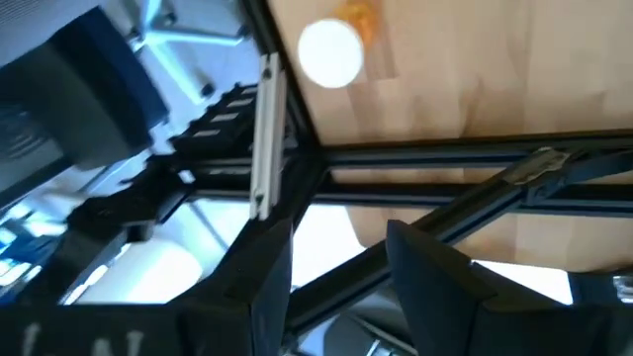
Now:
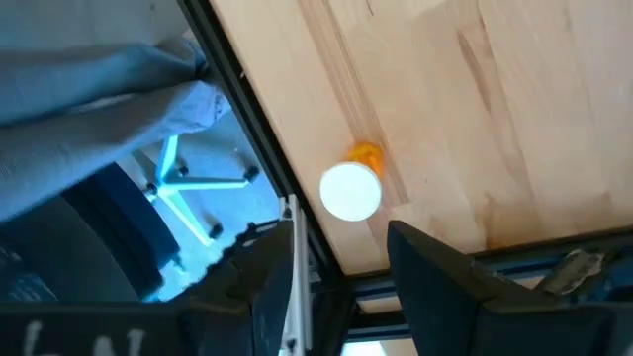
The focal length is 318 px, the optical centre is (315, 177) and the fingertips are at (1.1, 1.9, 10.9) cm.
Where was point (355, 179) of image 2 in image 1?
[339, 41]
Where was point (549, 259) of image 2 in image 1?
[519, 152]
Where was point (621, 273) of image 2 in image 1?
[579, 172]
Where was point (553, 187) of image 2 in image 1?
[549, 80]
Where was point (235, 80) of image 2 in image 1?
out of view
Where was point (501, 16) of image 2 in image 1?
out of view
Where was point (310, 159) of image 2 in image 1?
[294, 10]
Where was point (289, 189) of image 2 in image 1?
[271, 46]
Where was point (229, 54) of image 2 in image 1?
out of view
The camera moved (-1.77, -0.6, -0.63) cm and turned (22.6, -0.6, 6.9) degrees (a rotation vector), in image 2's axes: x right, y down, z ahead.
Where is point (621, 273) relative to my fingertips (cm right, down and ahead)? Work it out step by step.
In image 1: (579, 172)
Lens distortion: small
Corrected for the turn = (579, 172) rotated by (-22.6, 0.6, -6.9) degrees = (604, 268)
Disparity in x = 604 - 621 = -17 px
Pixels from centre = 604 - 315 = 289 px
Depth = (focal length · move right - pixels from centre · move ahead) / disparity = (318 · (-1.77) - 289 · (-0.63)) / (-17) = (-562.86 - (-182.07)) / (-17) = -380.79 / (-17) = 22.4 cm
Right of the camera ≈ 22.0 cm
Down from the camera ≈ 6.9 cm
Offset = (right, down, depth) - fingertips = (22.0, 6.9, 22.4) - (1.1, 1.9, 10.9) = (20.9, 5.0, 11.5) cm
Between the fingers? no
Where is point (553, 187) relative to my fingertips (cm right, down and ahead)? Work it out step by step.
In image 1: (549, 80)
Lens distortion: small, but the parallax is too slight for a reliable depth
Depth ≈ 24.4 cm
Right of the camera ≈ 18.6 cm
Down from the camera ≈ 0.8 cm
Offset = (right, down, depth) - fingertips = (18.6, 0.8, 24.4) - (1.1, 1.9, 10.9) = (17.5, -1.1, 13.5) cm
Between the fingers? no
